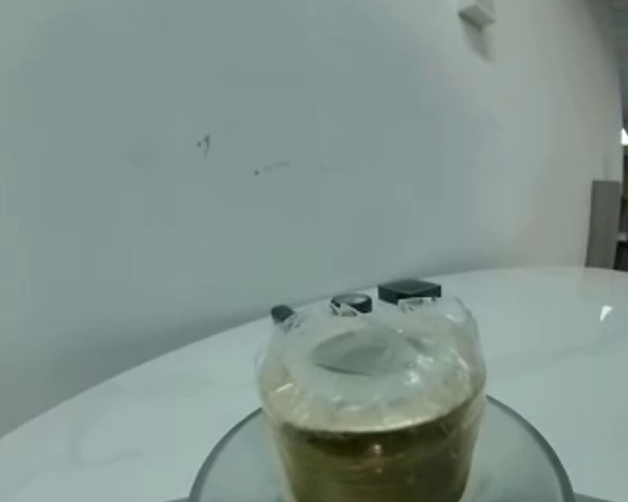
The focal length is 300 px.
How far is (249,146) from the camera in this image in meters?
0.369

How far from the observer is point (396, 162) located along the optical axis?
477 mm

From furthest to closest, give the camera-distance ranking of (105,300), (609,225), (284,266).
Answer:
(609,225)
(284,266)
(105,300)

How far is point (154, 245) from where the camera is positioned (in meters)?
0.321

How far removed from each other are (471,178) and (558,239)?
59.1 cm

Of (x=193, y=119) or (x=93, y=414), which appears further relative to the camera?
(x=193, y=119)

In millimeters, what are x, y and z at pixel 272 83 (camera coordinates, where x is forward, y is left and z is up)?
(379, 55, 211)

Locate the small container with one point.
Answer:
[371,420]

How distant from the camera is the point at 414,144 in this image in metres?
0.493

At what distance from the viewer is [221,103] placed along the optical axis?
0.352 m

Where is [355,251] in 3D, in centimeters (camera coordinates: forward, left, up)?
(44.6, -6.1, 0.1)

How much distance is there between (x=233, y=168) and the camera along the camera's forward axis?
36.1cm

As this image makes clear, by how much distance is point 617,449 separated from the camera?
80 mm

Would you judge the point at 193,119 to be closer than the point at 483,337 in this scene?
No

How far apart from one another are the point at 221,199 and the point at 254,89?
142 millimetres

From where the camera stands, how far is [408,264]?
1.640 feet

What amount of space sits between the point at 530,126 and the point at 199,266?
867 mm
